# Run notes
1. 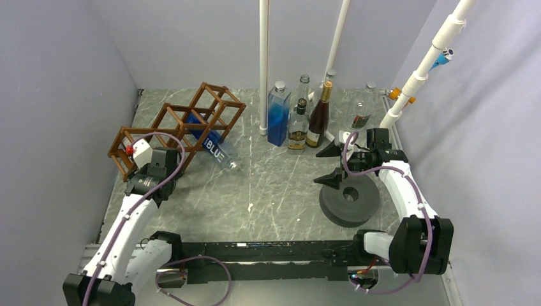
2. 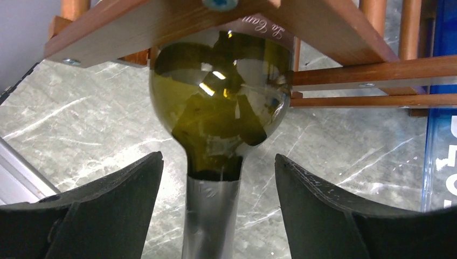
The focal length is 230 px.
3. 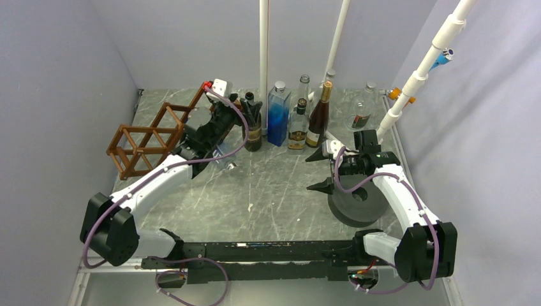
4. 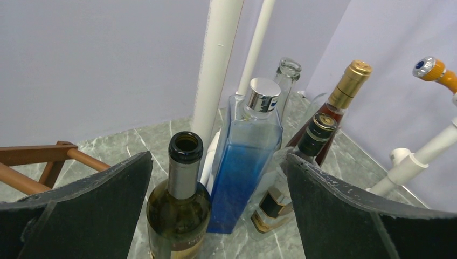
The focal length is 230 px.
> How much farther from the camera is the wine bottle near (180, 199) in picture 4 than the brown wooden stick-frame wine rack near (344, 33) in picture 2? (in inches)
5.8 in
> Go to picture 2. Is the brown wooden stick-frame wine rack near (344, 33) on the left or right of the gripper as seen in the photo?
right
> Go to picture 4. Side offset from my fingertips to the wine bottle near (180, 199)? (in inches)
1.6 in to the left
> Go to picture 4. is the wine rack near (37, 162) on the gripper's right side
nope
